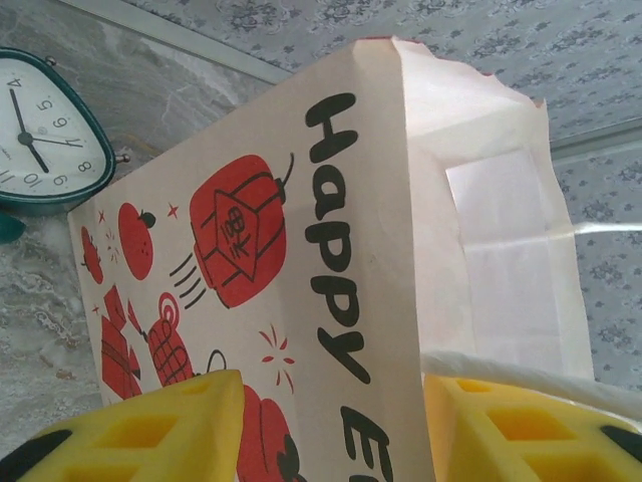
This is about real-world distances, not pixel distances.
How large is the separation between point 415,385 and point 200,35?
0.38 metres

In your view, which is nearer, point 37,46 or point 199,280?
point 199,280

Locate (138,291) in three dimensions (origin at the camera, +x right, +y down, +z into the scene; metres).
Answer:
(-0.093, 0.025, 0.195)

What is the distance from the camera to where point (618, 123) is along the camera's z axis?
68.6 centimetres

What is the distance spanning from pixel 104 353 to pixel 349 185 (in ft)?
0.77

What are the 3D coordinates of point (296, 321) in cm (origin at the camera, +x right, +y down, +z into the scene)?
(-0.8, 2.3, 11.3)

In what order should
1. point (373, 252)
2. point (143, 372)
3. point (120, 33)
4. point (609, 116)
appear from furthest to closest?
point (609, 116) > point (120, 33) > point (143, 372) > point (373, 252)

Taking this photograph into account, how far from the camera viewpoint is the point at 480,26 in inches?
15.55

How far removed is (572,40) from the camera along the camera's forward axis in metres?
0.43

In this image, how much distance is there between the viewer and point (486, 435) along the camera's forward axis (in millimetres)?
61

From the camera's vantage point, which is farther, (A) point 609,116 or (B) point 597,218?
(B) point 597,218

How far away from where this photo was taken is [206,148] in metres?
0.14

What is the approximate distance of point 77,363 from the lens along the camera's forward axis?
26.0cm

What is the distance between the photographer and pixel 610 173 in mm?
724

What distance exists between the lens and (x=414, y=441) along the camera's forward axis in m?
0.08

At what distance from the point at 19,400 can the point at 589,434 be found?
0.29 meters

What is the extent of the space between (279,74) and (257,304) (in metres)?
0.36

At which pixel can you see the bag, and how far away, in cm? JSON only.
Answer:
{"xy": [251, 231], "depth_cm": 12.5}
